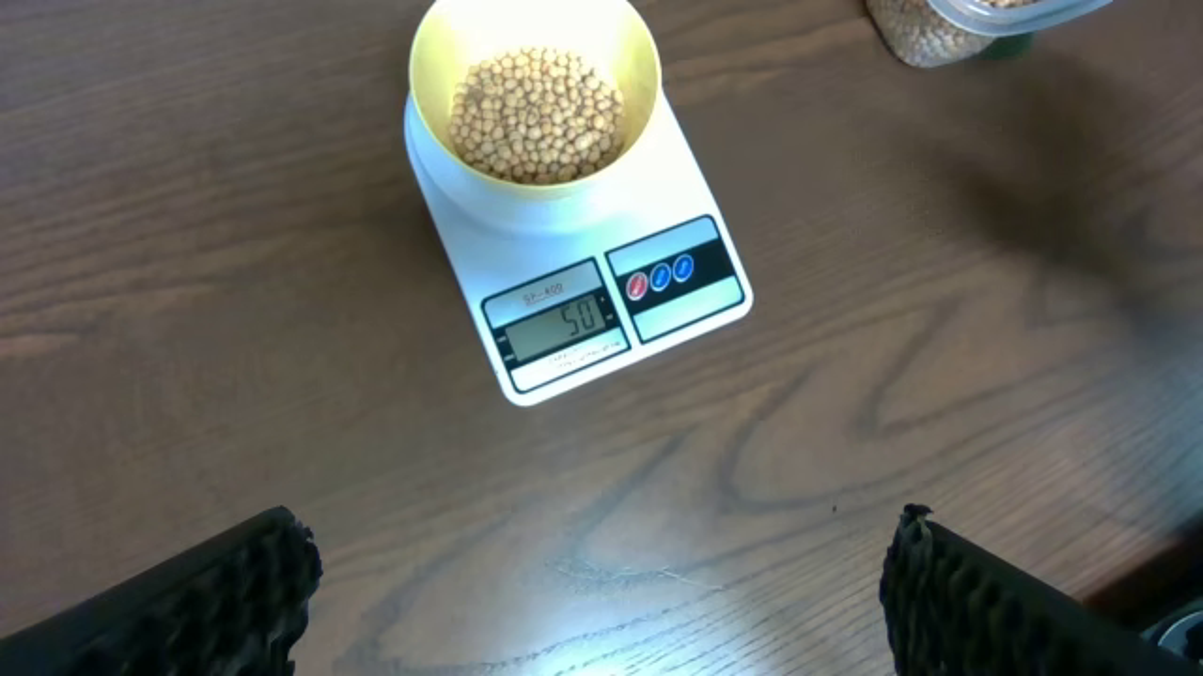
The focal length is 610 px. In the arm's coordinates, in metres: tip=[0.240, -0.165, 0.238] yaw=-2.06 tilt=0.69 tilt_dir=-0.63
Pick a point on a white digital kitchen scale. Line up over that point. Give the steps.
White digital kitchen scale: at (598, 273)
Spot straight below the gripper: (551, 498)
Offset right in the picture ≈ 0.022 m
Offset up in the picture ≈ 0.121 m
Picture right, in the arm's axes = (cos(yaw), sin(yaw)) = (cos(-2.06), sin(-2.06)) = (-0.470, -0.883)
Picture up, in the arm's axes = (-sin(yaw), cos(yaw)) = (0.883, -0.470)
Move = offset right × picture right + offset up × picture up = 0.022 × (-0.470, -0.883) + 0.121 × (0.883, -0.470) = (0.097, -0.076) m
New position = tip + move = (0.240, -0.165) + (0.097, -0.076) = (0.337, -0.241) m
Length of the move = √(0.097² + (-0.076)²) = 0.123 m
Lined up to begin with (within 0.02 m)? 0.123 ≥ 0.02, so no
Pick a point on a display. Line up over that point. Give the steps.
Display: at (570, 322)
Spot straight below the gripper: (551, 498)
Offset right in the picture ≈ 0.007 m
Offset up in the picture ≈ 0.093 m
Picture right, in the arm's axes = (cos(yaw), sin(yaw)) = (cos(-2.06), sin(-2.06)) = (-0.470, -0.883)
Picture up, in the arm's axes = (-sin(yaw), cos(yaw)) = (0.883, -0.470)
Move = offset right × picture right + offset up × picture up = 0.007 × (-0.470, -0.883) + 0.093 × (0.883, -0.470) = (0.079, -0.050) m
New position = tip + move = (0.240, -0.165) + (0.079, -0.050) = (0.319, -0.215) m
Length of the move = √(0.079² + (-0.050)²) = 0.093 m
Lined up to begin with (within 0.02 m)? 0.093 ≥ 0.02, so no
